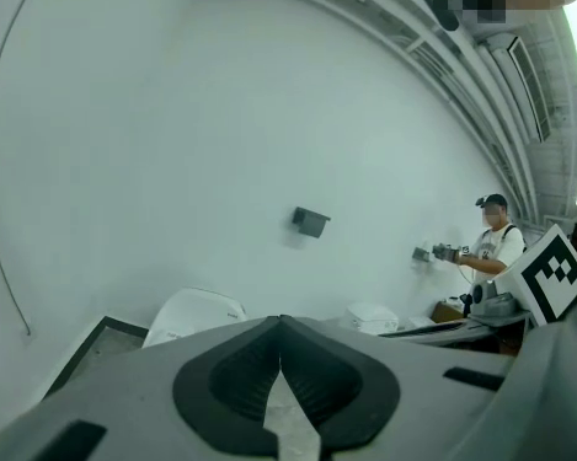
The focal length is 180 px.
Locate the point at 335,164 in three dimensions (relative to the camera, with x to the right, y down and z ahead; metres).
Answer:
(0.280, -0.392, 1.058)

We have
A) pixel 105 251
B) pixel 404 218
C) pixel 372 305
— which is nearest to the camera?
pixel 105 251

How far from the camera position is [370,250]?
127.7 centimetres

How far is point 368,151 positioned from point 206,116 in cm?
98.4

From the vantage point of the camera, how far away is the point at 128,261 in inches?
32.62

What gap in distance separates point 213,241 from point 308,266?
1.921 feet

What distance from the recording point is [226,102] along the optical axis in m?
0.82

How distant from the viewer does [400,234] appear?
1.34 meters

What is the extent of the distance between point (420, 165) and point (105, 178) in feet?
6.85

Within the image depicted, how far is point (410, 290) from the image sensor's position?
1541 millimetres

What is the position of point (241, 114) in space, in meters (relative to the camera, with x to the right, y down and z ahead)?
(-0.236, -0.604, 0.854)

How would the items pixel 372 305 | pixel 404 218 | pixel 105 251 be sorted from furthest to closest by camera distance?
pixel 404 218, pixel 372 305, pixel 105 251

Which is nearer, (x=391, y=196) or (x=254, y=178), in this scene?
(x=254, y=178)

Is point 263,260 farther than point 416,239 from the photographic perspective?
No

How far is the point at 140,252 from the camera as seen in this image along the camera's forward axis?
2.766 ft

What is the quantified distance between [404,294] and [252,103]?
1877 mm

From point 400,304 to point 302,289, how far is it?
105.4 centimetres

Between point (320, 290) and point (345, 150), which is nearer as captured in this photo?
point (345, 150)

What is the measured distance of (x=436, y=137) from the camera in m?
1.28

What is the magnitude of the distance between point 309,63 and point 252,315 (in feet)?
5.23

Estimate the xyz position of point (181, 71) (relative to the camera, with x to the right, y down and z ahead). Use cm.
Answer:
(-54.8, -83.9, 70.3)

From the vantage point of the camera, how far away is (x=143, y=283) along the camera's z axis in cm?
87.8

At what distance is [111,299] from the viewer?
0.83 meters
